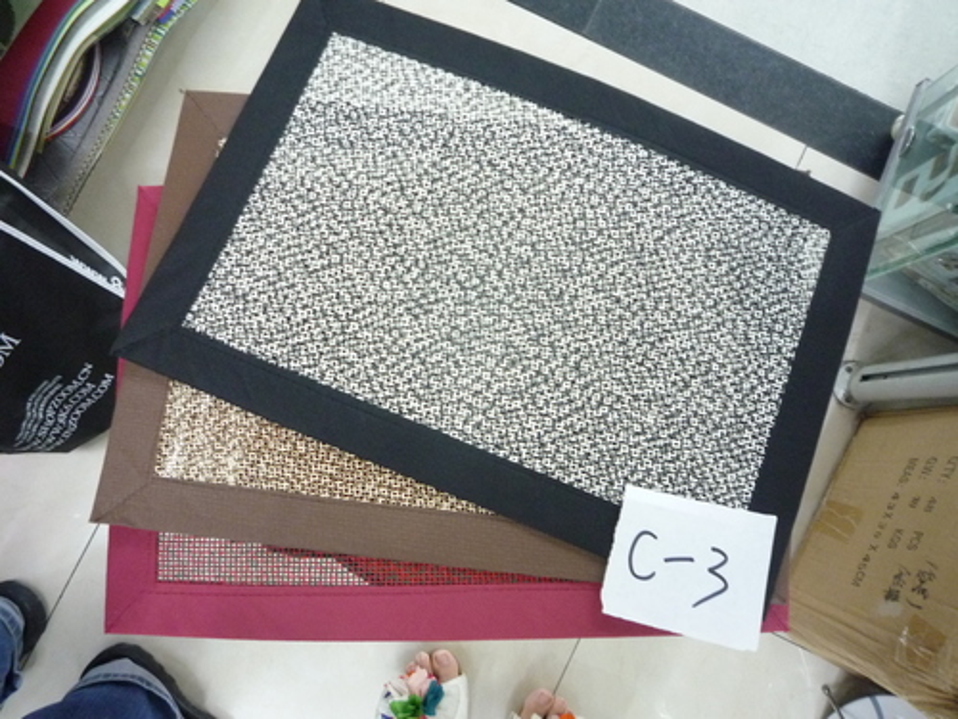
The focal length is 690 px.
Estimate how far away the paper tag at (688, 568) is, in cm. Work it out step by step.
Endpoints: (609, 552), (767, 585)
Real size ≈ 20.0 cm
Size in the image = √((767 - 609)² + (585 - 552)²) = 161 px
Distance = focal length · real size / size in the image = 690 · 20.0 / 161 = 85.7 cm
